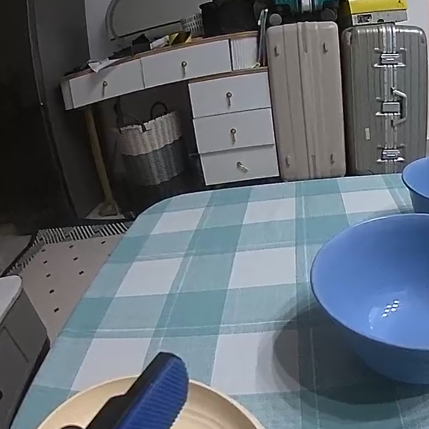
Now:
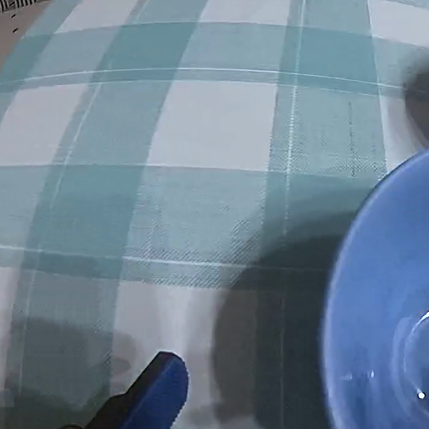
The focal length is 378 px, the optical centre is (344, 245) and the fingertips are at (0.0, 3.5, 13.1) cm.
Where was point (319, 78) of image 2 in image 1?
[318, 239]
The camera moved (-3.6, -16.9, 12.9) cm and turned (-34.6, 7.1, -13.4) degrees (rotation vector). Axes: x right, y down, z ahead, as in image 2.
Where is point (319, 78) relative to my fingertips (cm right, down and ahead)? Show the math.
Match in image 1: (318, 239)
Lens distortion: too large to triangulate
Depth by eye ≈ 25.7 cm
Right of the camera ≈ -1.9 cm
Down from the camera ≈ -12.2 cm
From the fingertips = (right, down, depth) − fingertips = (-1.9, -12.2, 25.7) − (0.0, 3.5, 13.1) = (-1.9, -15.7, 12.6) cm
Between the fingers? no
